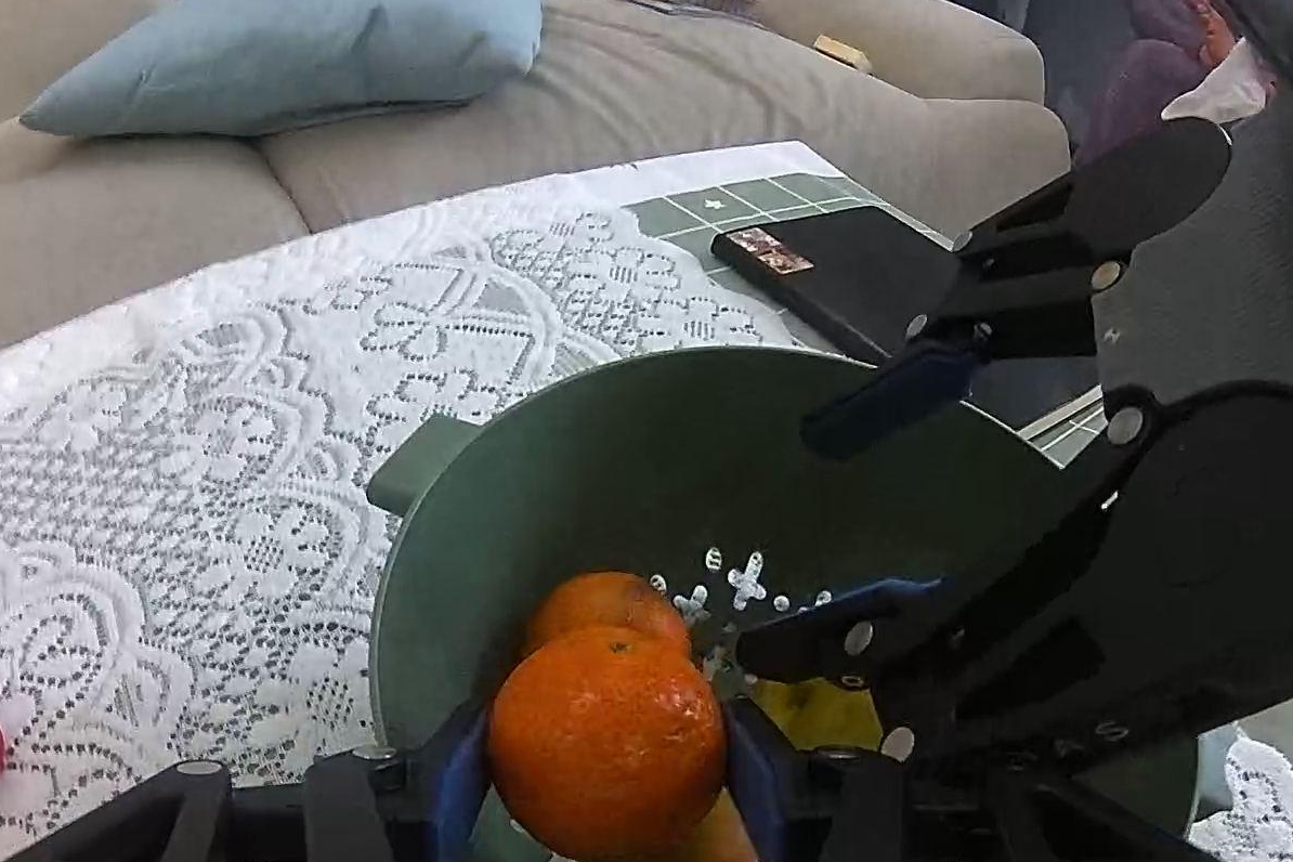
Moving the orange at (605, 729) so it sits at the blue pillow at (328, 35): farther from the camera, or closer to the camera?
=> farther
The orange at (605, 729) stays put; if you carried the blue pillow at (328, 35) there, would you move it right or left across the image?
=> right
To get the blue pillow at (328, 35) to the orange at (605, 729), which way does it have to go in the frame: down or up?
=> down
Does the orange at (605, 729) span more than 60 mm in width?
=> no
